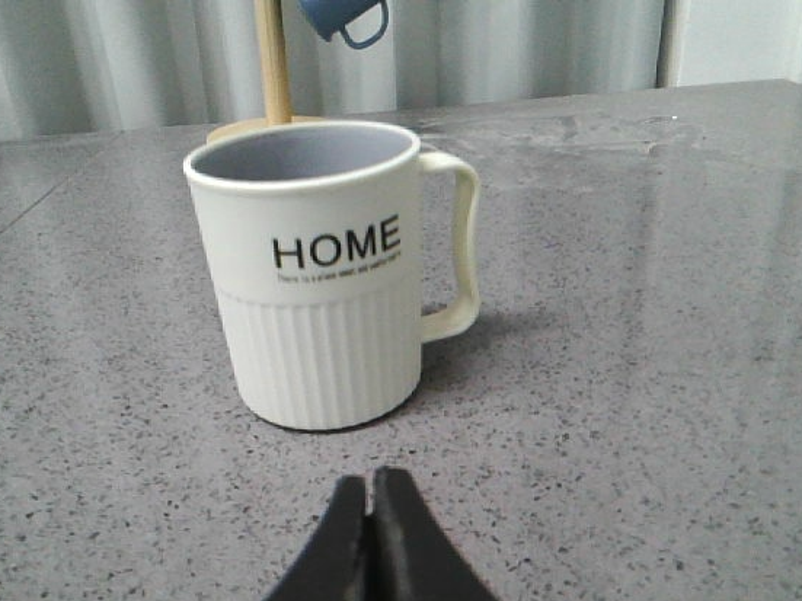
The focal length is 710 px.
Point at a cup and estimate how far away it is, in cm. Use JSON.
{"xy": [310, 207], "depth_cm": 22.3}
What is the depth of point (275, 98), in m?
0.604
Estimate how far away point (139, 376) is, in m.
0.314
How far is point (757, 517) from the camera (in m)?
0.218
